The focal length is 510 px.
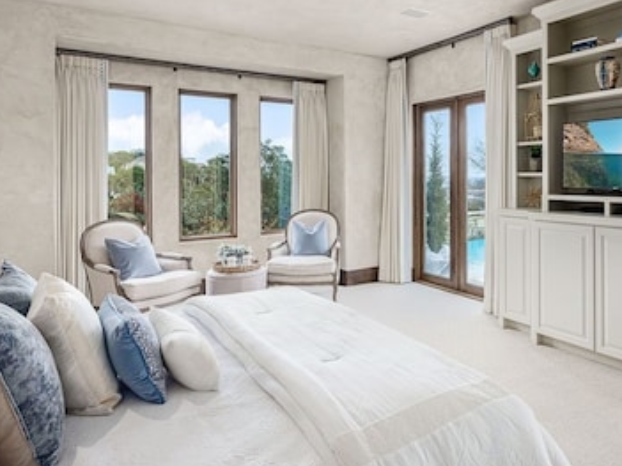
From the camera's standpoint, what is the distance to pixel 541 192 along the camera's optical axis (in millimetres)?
4262

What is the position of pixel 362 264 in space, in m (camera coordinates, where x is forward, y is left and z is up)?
(6.35, -0.66, -0.38)

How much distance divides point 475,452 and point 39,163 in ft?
14.6

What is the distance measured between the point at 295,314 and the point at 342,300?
3015 mm

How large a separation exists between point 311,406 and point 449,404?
0.41 m

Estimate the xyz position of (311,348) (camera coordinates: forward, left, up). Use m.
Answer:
(2.08, -0.02, -0.44)

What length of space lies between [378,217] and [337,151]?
95 cm

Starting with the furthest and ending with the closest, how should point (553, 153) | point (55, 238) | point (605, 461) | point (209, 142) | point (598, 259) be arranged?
1. point (209, 142)
2. point (55, 238)
3. point (553, 153)
4. point (598, 259)
5. point (605, 461)

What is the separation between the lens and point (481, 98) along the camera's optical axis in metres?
5.11

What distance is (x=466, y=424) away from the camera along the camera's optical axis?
1.49 m

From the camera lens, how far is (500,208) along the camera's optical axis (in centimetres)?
446

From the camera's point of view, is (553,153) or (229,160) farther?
(229,160)

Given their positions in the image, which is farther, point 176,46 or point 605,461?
point 176,46

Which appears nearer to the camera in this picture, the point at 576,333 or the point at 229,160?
the point at 576,333

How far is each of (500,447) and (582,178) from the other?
2799mm

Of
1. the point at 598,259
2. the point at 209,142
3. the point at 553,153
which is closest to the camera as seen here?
the point at 598,259

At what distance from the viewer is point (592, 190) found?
351 cm

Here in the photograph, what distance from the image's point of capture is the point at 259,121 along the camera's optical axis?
6.17 metres

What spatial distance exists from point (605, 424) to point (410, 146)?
13.3ft

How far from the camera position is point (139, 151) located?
5.75 m

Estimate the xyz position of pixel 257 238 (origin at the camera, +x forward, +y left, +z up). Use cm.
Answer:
(628, 58, -4)

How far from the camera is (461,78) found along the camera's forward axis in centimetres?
515

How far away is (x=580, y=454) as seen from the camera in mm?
2309
